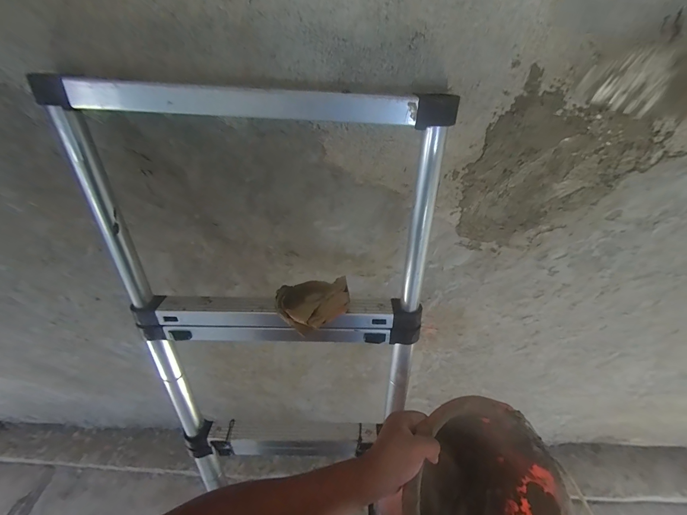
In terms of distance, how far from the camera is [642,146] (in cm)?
36.4

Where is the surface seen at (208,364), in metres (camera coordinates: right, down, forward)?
(-0.433, 0.343, 1.002)

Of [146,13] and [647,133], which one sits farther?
[647,133]

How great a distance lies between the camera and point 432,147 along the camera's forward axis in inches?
13.33

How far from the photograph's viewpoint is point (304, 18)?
0.282 meters

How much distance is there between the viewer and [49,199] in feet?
1.535

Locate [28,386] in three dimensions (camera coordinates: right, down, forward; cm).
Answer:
(-126.5, 52.0, 126.1)

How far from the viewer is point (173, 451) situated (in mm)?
1630

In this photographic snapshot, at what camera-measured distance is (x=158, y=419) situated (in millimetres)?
1594

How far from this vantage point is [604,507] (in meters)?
1.537

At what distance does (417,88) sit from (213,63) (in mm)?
209

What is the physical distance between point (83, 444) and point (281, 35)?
7.242 ft

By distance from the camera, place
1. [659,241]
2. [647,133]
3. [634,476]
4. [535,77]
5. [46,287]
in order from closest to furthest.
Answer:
[535,77] → [647,133] → [659,241] → [46,287] → [634,476]

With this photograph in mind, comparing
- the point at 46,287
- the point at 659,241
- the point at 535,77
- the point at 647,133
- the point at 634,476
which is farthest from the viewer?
the point at 634,476

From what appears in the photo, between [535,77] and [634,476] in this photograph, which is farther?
[634,476]

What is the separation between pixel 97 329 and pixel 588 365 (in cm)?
132.5

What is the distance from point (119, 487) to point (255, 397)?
115.1cm

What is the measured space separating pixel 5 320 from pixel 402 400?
1019mm

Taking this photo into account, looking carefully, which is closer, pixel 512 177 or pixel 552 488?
pixel 512 177

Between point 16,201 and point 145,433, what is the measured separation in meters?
1.653

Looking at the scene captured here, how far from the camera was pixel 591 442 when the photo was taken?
1626 mm

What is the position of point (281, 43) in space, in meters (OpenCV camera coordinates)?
(-0.059, -0.204, 0.299)

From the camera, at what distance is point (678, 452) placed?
63.23 inches
